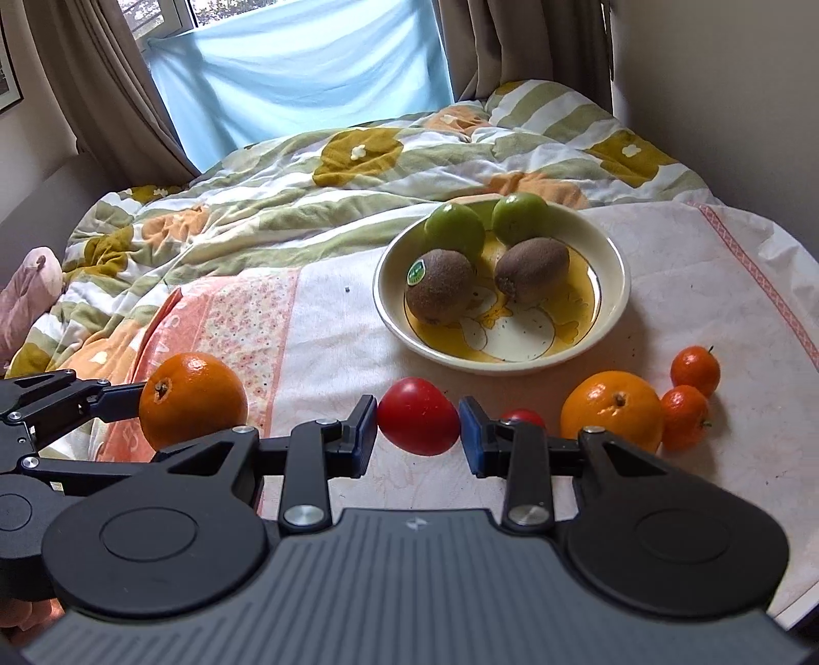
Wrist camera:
Prompt: Measure the width of the small red tomato seen at (416, 416) from the image.
Response: Best guess: 3.1 cm.

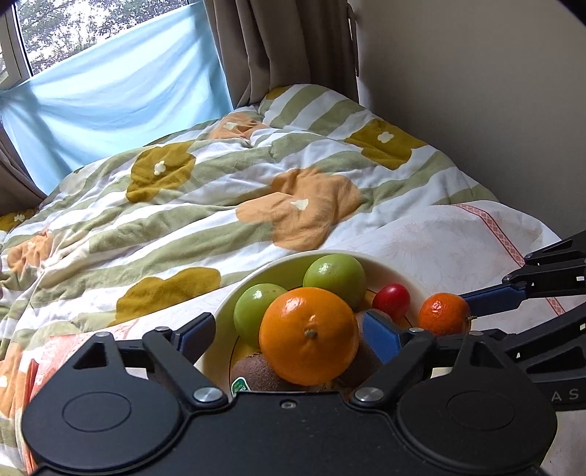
Prompt: Measure the width of the big orange seen at (308, 336) from the image.
Response: Best guess: 5.9 cm.

